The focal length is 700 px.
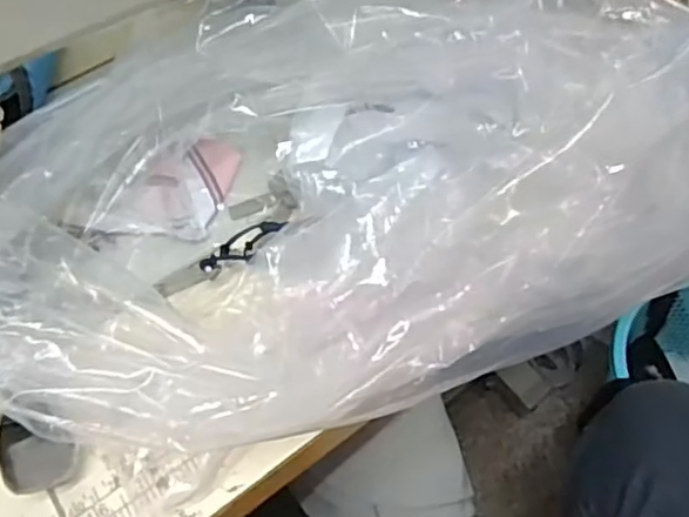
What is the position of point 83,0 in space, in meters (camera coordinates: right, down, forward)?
(-0.112, -0.111, 0.285)

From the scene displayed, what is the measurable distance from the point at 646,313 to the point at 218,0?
74.4 cm

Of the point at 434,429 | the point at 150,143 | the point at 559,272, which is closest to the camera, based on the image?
the point at 559,272

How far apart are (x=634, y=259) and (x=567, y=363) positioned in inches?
32.91

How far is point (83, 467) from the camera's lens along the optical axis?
1.140 ft

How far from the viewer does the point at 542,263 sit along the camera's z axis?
0.29m

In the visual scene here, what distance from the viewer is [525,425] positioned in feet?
3.46

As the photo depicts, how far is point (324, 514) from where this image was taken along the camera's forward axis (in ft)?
1.81

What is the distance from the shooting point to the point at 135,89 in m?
0.35

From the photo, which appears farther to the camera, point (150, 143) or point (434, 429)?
point (434, 429)

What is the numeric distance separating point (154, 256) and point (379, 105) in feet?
0.50

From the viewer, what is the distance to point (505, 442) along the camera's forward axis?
1.05 meters

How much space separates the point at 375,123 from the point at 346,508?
29.8 centimetres

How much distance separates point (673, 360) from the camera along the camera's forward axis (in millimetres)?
1016

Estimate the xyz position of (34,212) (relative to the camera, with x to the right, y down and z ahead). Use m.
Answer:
(-0.162, -0.025, 0.357)

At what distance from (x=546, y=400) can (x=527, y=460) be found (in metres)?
0.09

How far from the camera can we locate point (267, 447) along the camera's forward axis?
35.1cm

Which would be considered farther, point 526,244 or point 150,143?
point 150,143

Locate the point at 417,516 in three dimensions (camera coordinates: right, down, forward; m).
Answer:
(0.052, 0.187, 0.533)

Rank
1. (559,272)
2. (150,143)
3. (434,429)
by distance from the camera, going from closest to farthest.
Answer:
1. (559,272)
2. (150,143)
3. (434,429)

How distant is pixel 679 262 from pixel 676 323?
2.491 feet

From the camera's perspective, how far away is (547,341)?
0.971ft
